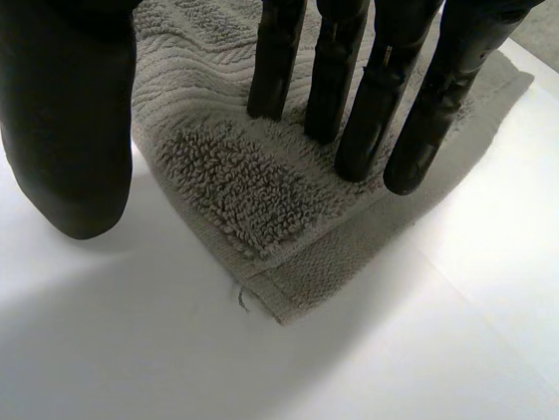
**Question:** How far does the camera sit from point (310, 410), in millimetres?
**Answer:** 101 mm.

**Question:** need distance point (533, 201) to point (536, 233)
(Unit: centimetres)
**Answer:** 2.8 cm.

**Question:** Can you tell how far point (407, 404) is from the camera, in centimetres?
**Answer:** 11.2 cm.

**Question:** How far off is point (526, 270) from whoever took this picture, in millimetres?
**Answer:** 177 mm.

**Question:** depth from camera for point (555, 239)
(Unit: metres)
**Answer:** 0.203 m.

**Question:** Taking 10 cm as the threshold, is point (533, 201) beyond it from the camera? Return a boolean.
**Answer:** True

